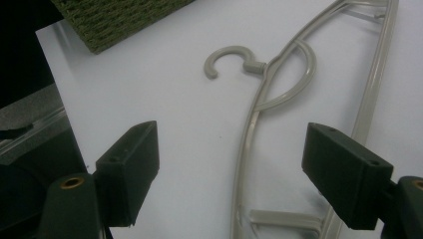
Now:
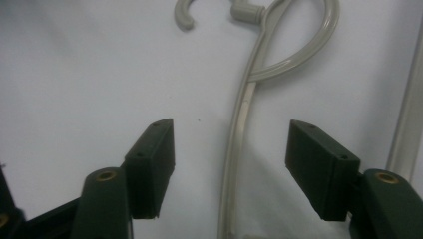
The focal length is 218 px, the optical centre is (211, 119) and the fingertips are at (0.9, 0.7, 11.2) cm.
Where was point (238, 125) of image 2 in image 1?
[247, 139]
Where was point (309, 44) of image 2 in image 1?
[297, 84]
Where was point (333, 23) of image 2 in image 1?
[312, 71]
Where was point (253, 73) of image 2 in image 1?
[258, 105]
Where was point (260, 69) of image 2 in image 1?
[263, 102]
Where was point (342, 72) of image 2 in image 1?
[321, 104]
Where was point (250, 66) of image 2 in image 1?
[255, 101]
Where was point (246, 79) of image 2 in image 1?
[253, 109]
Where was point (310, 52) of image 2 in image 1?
[296, 90]
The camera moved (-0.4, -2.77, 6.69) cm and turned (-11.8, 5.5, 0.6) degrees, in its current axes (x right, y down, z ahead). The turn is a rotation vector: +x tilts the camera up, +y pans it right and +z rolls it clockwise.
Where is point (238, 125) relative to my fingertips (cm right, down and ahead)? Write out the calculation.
In image 1: (247, 139)
Lens distortion: small
Without the rotation = (247, 139) rotated by (11.8, -5.5, -0.6) degrees = (226, 94)
Shift in y = 94 − 125 = -31 px
Pixels from centre = 94 − 119 = -25 px
Depth = (focal length × move down − pixels from centre × move ahead) / shift = (218 × (-2.77) − (-25) × 6.69) / (-31) = (-603.86 − (-167.25)) / (-31) = -436.61 / (-31) = 14.1 cm
Right of the camera = (x − centre x) × depth / focal length = (238 − 211) × 14.1 / 218 = 1.7 cm
Down from the camera = (y − centre y) × depth / focal length = (125 − 119) × 14.1 / 218 = 0.4 cm
Offset = (right, down, depth) − fingertips = (1.7, 0.4, 14.1) − (0.9, 0.7, 11.2) = (0.8, -0.3, 2.9) cm
Between the fingers? no
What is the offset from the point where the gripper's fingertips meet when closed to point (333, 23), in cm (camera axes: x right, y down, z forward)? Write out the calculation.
In image 1: (312, 71)
Lens distortion: small
Without the rotation = (312, 71) rotated by (11.8, -5.5, -0.6) degrees = (293, 23)
Shift in x = 293 − 333 = -40 px
Pixels from centre = 293 − 211 = 82 px
Depth = (focal length × move right − pixels from centre × move ahead) / shift = (218 × (-0.4) − 82 × 6.69) / (-40) = (-87.2 − 548.58) / (-40) = -635.78 / (-40) = 15.9 cm
Right of the camera = (x − centre x) × depth / focal length = (333 − 211) × 15.9 / 218 = 8.9 cm
Down from the camera = (y − centre y) × depth / focal length = (23 − 119) × 15.9 / 218 = -7.0 cm
Offset = (right, down, depth) − fingertips = (8.9, -7.0, 15.9) − (0.9, 0.7, 11.2) = (8.0, -7.7, 4.7) cm
Between the fingers? no
